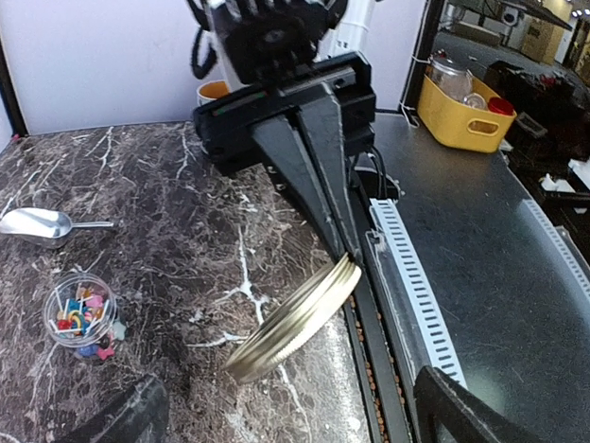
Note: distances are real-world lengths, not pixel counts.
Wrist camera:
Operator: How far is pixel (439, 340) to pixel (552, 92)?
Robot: roughly 367.8 centimetres
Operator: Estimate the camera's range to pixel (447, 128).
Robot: roughly 64.0 centimetres
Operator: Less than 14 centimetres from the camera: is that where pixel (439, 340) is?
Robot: no
